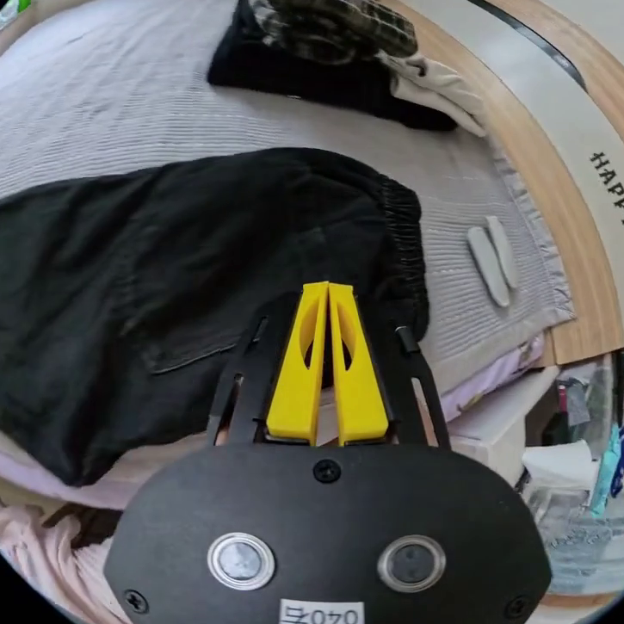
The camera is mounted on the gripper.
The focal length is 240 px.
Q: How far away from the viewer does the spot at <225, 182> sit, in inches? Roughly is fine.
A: ~9 inches
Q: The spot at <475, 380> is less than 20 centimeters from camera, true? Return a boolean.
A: false
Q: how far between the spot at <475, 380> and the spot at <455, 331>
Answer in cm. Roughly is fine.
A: ~10 centimeters
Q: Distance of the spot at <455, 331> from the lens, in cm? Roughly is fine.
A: ~34 centimeters
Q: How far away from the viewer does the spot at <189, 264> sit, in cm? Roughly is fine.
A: ~20 centimeters
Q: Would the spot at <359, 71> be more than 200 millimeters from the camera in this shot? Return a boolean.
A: true
